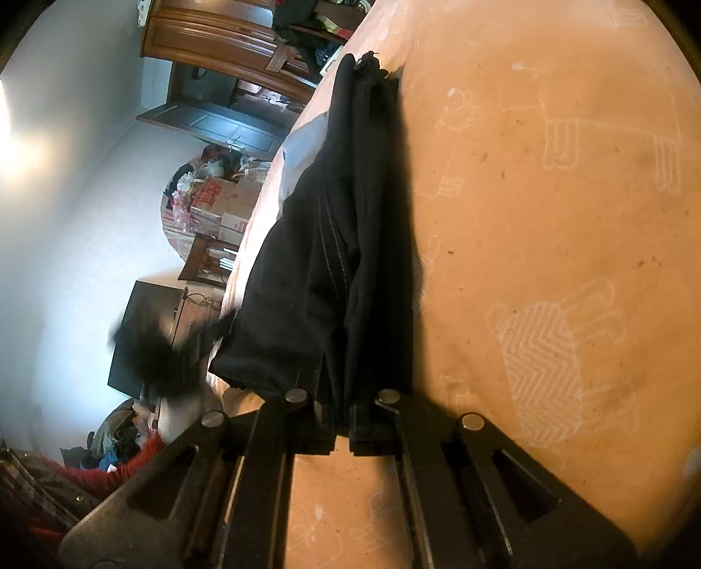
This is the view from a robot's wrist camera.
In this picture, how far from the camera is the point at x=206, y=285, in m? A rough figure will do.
Roughly 1.88m

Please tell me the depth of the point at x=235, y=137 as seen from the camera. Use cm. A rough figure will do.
Roughly 219cm

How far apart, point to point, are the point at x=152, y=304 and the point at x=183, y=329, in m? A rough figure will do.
Roughly 0.39m

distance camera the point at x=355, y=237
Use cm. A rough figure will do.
Roughly 11cm

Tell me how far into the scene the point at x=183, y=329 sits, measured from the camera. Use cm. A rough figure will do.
Roughly 146cm

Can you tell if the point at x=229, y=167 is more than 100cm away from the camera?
Yep

